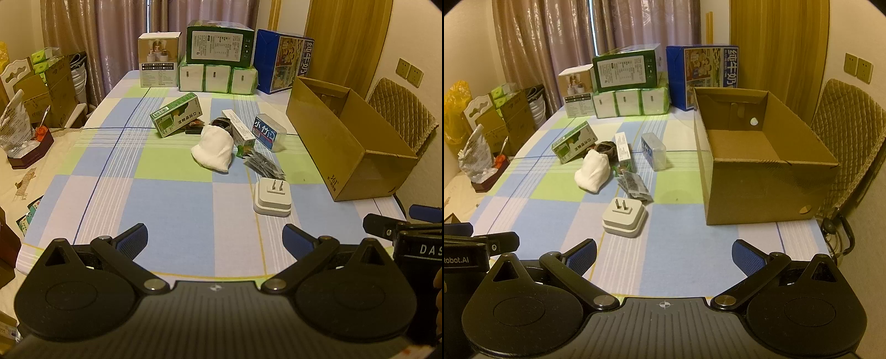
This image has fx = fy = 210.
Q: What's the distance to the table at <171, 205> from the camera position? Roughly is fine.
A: Approximately 13 inches.
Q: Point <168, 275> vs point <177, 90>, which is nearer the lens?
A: Point <168, 275>.
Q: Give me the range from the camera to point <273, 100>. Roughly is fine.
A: Approximately 26 inches.
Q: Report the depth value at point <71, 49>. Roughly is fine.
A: Approximately 47 inches.
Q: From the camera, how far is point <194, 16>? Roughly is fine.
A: Approximately 47 inches.
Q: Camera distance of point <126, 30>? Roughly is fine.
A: Approximately 47 inches.
